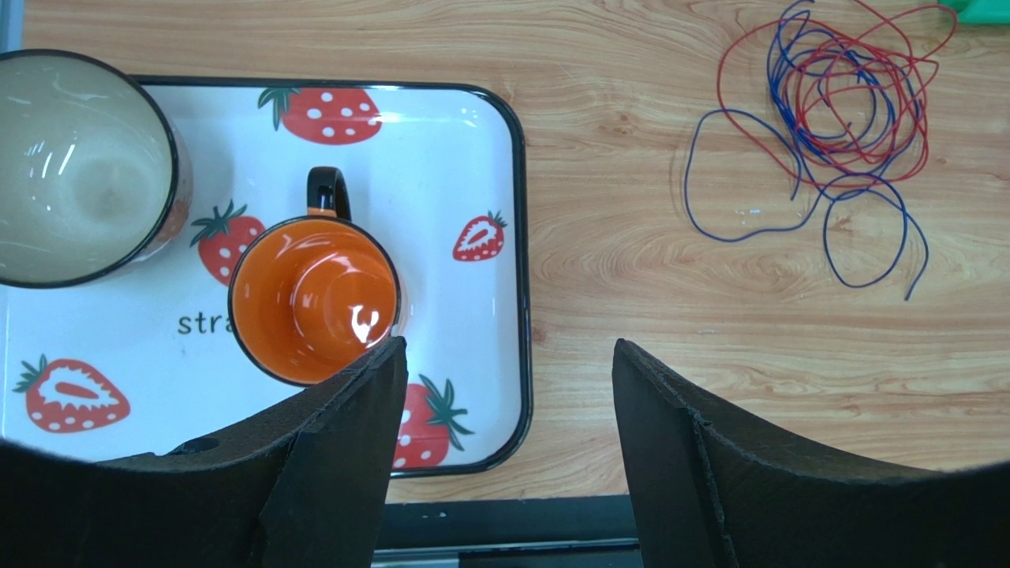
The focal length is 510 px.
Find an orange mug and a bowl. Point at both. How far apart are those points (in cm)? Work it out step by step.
Orange mug: at (313, 302), depth: about 33.9 cm
Bowl: at (84, 166), depth: about 31.7 cm
Difference in the image plane: about 16.1 cm
Depth difference = 33.9 - 31.7 = 2.2 cm
Straight-line distance = sqrt(difference in the image plane^2 + depth difference^2) = sqrt(16.1^2 + 2.2^2) = 16.2 cm
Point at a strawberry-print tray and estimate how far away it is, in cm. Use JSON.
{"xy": [499, 178], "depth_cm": 36.5}
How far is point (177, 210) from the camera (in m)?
0.287
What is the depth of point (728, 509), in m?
0.069
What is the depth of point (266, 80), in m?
0.343
